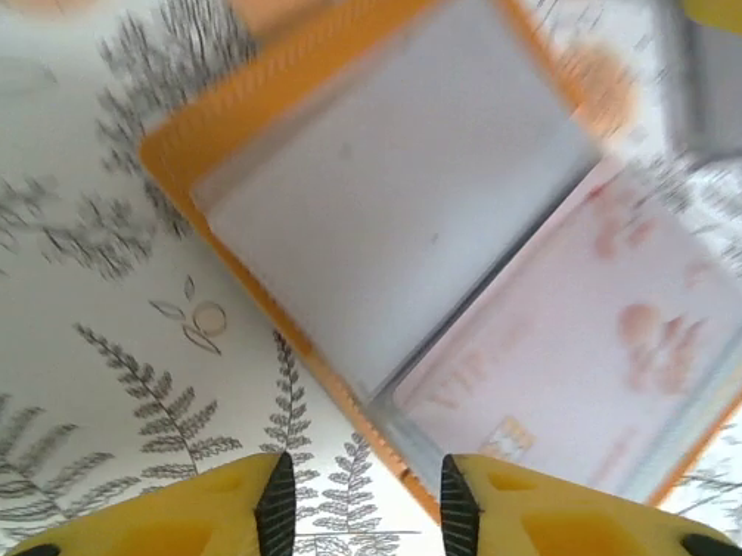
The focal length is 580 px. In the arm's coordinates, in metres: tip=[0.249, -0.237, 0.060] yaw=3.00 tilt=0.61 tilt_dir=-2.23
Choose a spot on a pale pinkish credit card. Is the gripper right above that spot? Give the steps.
Pale pinkish credit card: pixel (590, 359)
Where the gripper would land: (303, 426)
Error right in the picture ≈ 0.065 m
Error up in the picture ≈ 0.015 m
Picture right, in the arm's axes = (cos(yaw), sin(yaw)) = (cos(3.00), sin(3.00)) = (-0.990, 0.141)
Picture up, in the arm's axes = (-sin(yaw), cos(yaw)) = (-0.141, -0.990)
Move = error right × picture right + error up × picture up = 0.065 × (-0.990, 0.141) + 0.015 × (-0.141, -0.990) = (-0.066, -0.006) m
New position = tip + move = (0.249, -0.237) + (-0.066, -0.006) = (0.183, -0.243) m
Distance to move = √((-0.066)² + (-0.006)²) = 0.066 m
Lined up (within 0.02 m)? 0.066 ≥ 0.02, so no
